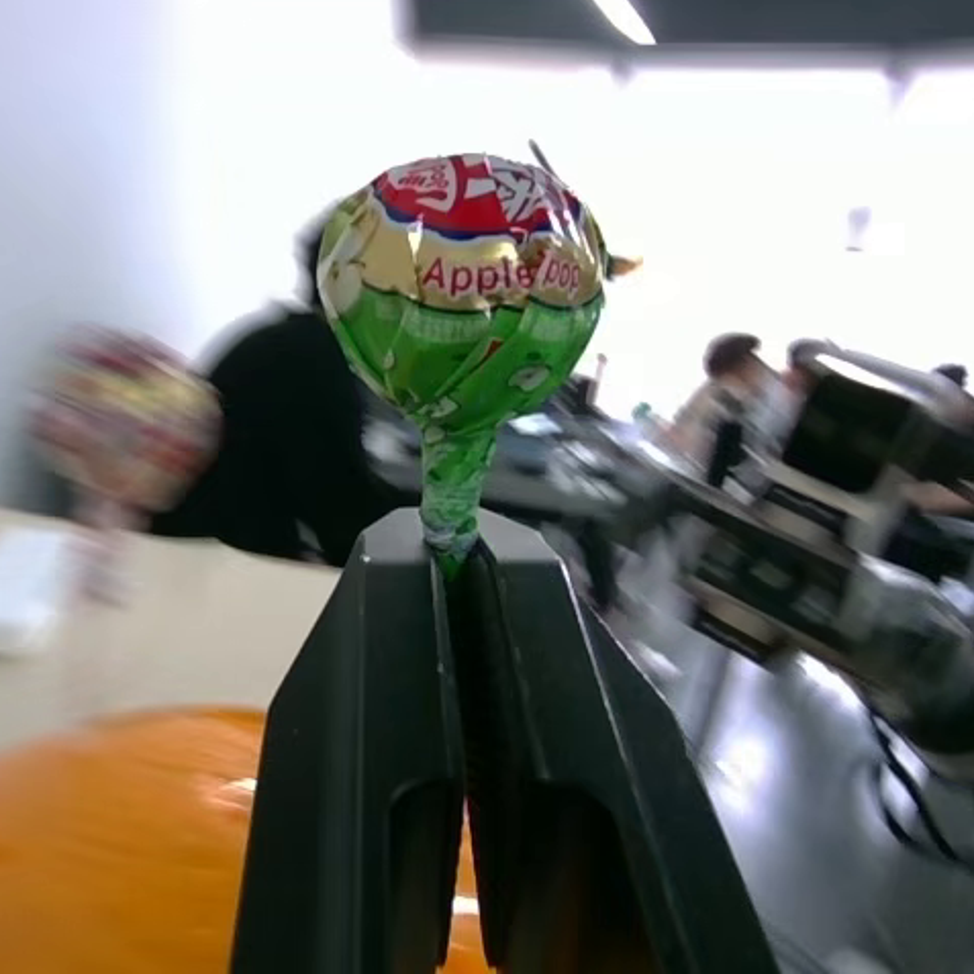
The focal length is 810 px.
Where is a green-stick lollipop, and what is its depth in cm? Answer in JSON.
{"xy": [466, 278], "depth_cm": 7.4}
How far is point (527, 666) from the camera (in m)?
0.067
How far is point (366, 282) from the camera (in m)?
0.078
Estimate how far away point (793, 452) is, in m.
0.279
